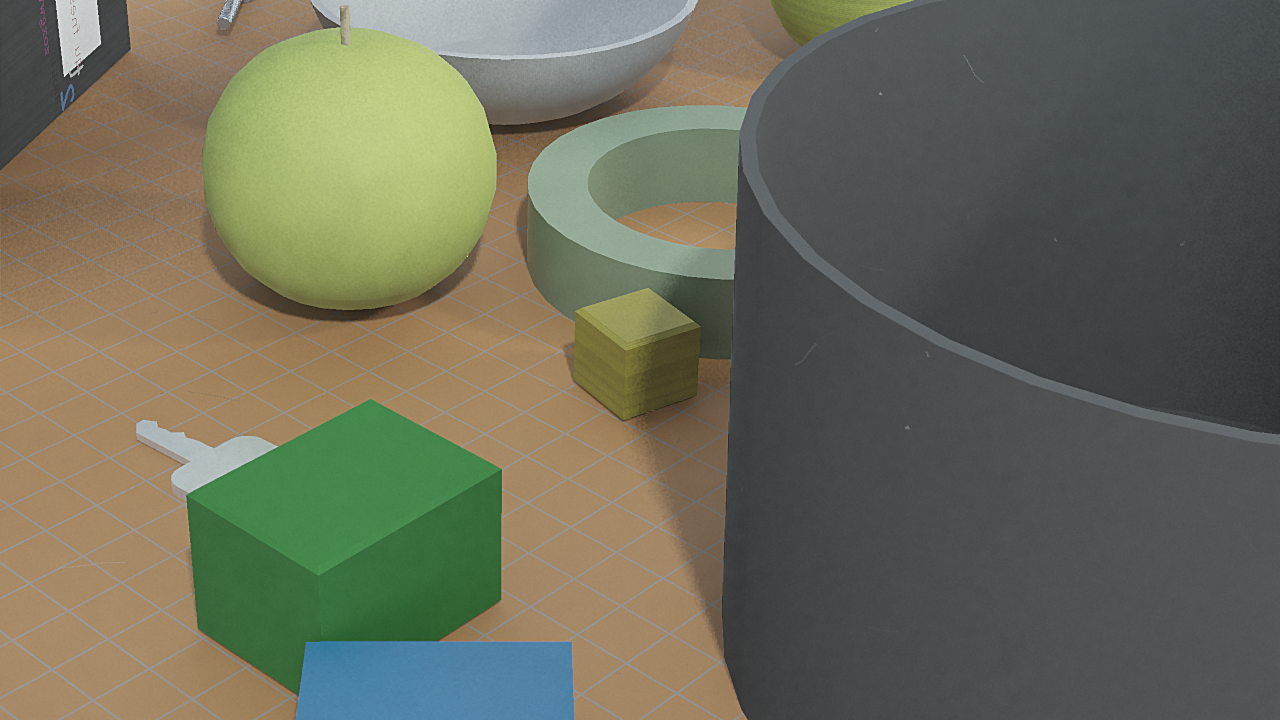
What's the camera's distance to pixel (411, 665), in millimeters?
Roughly 418 millimetres

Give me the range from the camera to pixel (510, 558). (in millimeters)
Roughly 485 millimetres

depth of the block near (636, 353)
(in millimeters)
Roughly 526 millimetres

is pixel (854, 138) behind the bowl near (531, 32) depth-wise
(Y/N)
N

